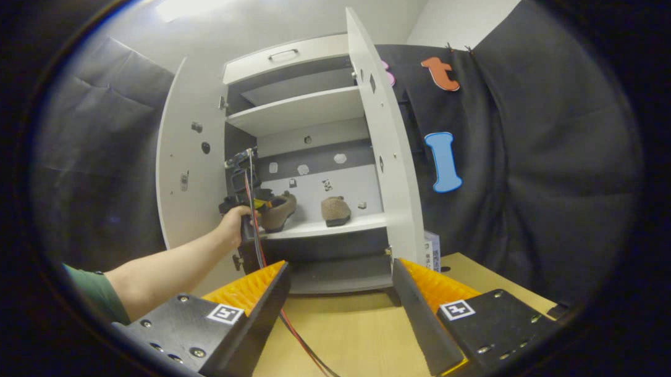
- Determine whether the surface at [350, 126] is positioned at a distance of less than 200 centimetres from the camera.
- yes
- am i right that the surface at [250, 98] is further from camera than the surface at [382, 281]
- yes
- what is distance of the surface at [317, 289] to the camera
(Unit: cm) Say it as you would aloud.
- fifty-six centimetres
